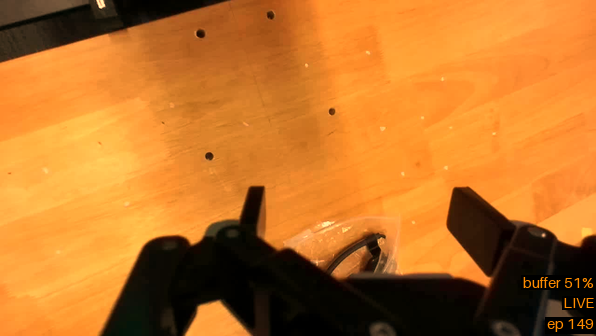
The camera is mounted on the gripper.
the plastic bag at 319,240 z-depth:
44.9cm.
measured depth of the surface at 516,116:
51.0cm.
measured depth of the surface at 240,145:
40.3cm.
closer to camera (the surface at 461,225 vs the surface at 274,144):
The surface at 461,225.
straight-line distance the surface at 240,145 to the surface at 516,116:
41.0cm.
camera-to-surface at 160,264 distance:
9.7cm.
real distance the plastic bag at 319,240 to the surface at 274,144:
14.1cm.
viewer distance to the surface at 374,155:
45.4cm.
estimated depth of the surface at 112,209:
37.5cm.
